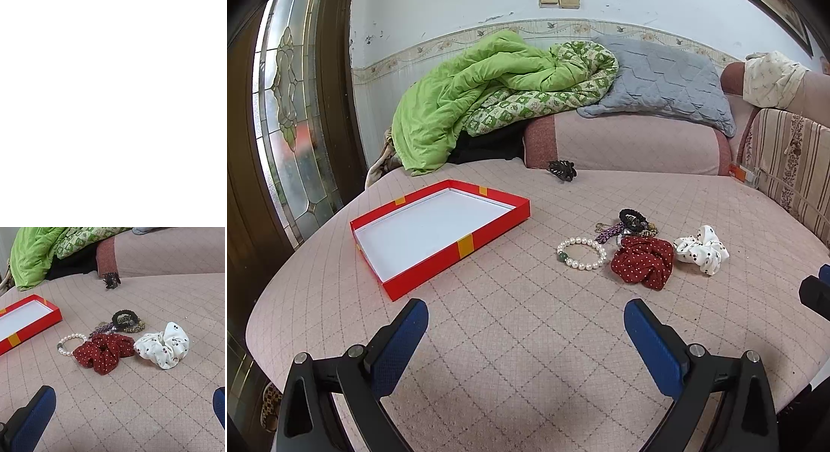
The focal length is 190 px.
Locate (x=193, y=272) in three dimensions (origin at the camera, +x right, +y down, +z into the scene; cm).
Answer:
(30.6, -25.7, 64.6)

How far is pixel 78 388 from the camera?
0.932 feet

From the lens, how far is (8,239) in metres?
1.095

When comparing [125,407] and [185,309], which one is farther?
[185,309]

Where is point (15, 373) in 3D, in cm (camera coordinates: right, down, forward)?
(-19.5, 6.8, 34.2)

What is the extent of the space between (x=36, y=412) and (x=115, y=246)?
736mm

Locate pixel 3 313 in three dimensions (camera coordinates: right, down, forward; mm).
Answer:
(-397, -90, 604)

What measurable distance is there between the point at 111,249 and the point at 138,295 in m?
0.308

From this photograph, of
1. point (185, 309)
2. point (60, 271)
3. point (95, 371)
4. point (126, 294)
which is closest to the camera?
point (95, 371)

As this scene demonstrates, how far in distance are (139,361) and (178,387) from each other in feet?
0.280

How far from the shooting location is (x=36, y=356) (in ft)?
1.253

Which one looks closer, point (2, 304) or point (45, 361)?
point (45, 361)

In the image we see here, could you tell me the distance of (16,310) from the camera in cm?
62.7

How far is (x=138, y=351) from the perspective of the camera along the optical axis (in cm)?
28.5

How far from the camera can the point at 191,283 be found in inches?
20.93

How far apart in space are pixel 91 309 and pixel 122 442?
1.239ft

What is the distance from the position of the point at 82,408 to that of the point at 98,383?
0.050 meters

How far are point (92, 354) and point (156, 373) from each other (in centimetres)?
10.2

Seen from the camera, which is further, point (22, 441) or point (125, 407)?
point (125, 407)

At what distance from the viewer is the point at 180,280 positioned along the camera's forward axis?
22.18 inches

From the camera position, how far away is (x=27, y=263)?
2.504 feet

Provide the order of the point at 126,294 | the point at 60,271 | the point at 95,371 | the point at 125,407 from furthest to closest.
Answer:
the point at 60,271, the point at 126,294, the point at 95,371, the point at 125,407

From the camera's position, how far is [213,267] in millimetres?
611
